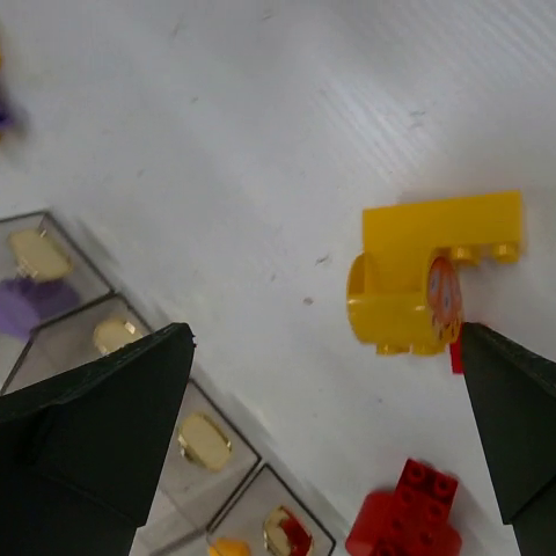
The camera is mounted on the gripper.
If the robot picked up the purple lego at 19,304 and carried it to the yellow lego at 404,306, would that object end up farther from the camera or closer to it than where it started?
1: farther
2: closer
2
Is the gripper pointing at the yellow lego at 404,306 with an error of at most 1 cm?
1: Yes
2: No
2
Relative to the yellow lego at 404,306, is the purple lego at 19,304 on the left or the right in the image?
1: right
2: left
2
